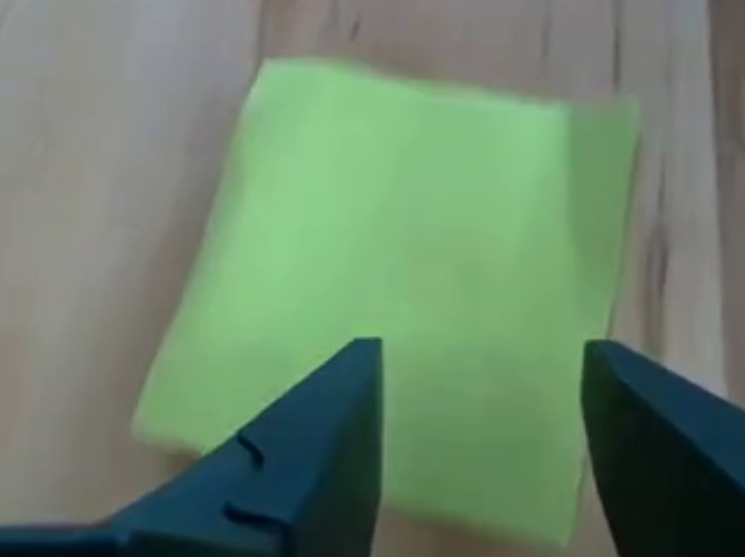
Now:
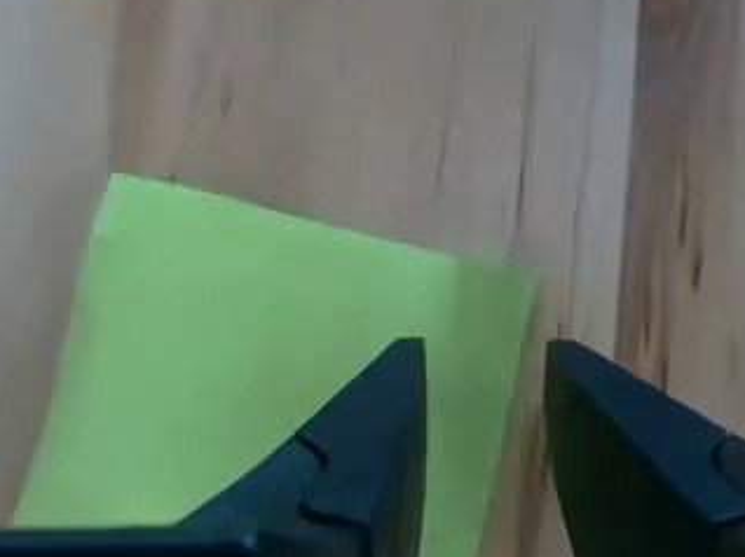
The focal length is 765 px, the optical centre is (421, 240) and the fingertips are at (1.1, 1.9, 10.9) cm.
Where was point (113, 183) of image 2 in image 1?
[265, 69]
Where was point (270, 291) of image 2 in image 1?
[401, 144]
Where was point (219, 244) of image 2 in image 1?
[357, 103]
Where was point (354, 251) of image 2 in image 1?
[474, 113]
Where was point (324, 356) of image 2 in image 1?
[449, 198]
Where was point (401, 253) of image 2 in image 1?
[516, 112]
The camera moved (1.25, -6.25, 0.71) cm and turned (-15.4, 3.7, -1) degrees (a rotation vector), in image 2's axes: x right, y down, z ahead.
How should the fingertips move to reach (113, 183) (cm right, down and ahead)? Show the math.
Same point in image 1: (265, 69)
Lens distortion: small
Without the rotation = (265, 69) rotated by (15.4, -3.7, 1) degrees = (198, -176)
Shift in y = -176 - 183 = -359 px
Pixels from centre = -176 - 240 = -416 px
Depth = (focal length * move down - pixels from centre * move ahead) / shift = (765 * (-6.25) - (-416) * 0.71) / (-359) = (-4781.25 - (-295.36)) / (-359) = -4485.89 / (-359) = 12.5 cm
Right of the camera = (x - centre x) * depth / focal length = (113 - 421) * 12.5 / 765 = -5.0 cm
Down from the camera = (y - centre y) * depth / focal length = (183 - 240) * 12.5 / 765 = -0.9 cm
From the fingertips = (right, down, depth) - fingertips = (-5.0, -0.9, 12.5) - (1.1, 1.9, 10.9) = (-6.1, -2.8, 1.6) cm
Would the fingertips close on that exact spot? no
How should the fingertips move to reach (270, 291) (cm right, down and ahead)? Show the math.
Same point in image 1: (401, 144)
Lens distortion: small
Without the rotation = (401, 144) rotated by (15.4, -3.7, 1) degrees = (351, -79)
Shift in y = -79 - 291 = -370 px
Pixels from centre = -79 - 240 = -319 px
Depth = (focal length * move down - pixels from centre * move ahead) / shift = (765 * (-6.25) - (-319) * 0.71) / (-370) = (-4781.25 - (-226.49)) / (-370) = -4554.76 / (-370) = 12.3 cm
Right of the camera = (x - centre x) * depth / focal length = (270 - 421) * 12.3 / 765 = -2.4 cm
Down from the camera = (y - centre y) * depth / focal length = (291 - 240) * 12.3 / 765 = 0.8 cm
From the fingertips = (right, down, depth) - fingertips = (-2.4, 0.8, 12.3) - (1.1, 1.9, 10.9) = (-3.5, -1.1, 1.4) cm
Would the fingertips close on that exact spot? no
